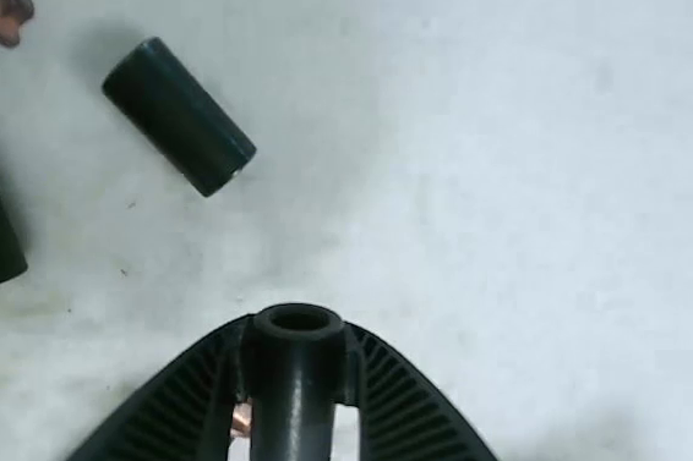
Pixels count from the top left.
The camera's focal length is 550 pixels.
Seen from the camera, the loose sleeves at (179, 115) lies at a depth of 13.4 centimetres.
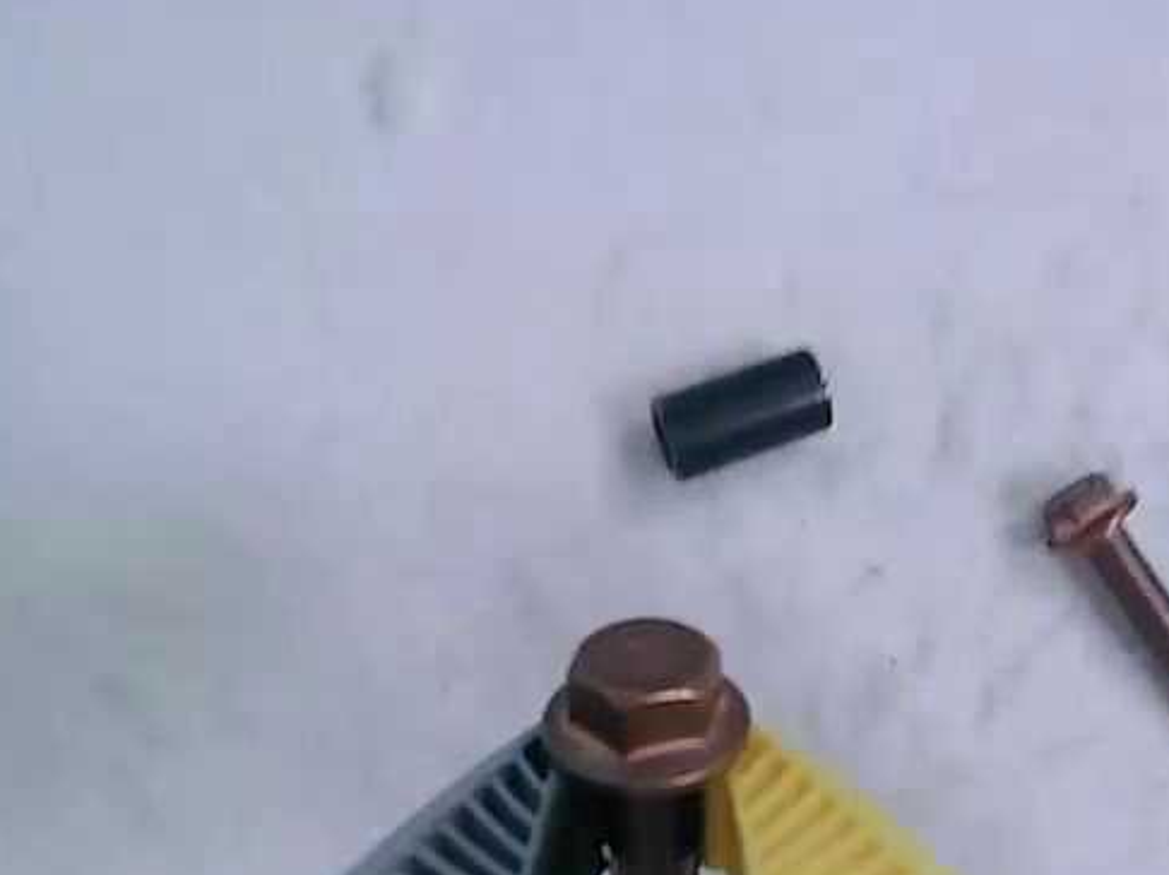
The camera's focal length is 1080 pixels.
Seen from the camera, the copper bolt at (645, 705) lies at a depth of 10.8 centimetres.
